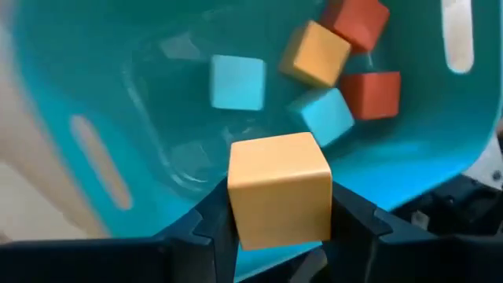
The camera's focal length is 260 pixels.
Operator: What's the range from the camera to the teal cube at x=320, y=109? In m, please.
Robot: approximately 0.168 metres
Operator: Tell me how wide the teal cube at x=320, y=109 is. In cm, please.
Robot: approximately 3.2 centimetres
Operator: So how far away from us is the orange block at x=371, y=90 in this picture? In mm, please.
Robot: approximately 174 millimetres
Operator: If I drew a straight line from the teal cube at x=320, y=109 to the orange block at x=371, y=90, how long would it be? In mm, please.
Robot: approximately 40 millimetres
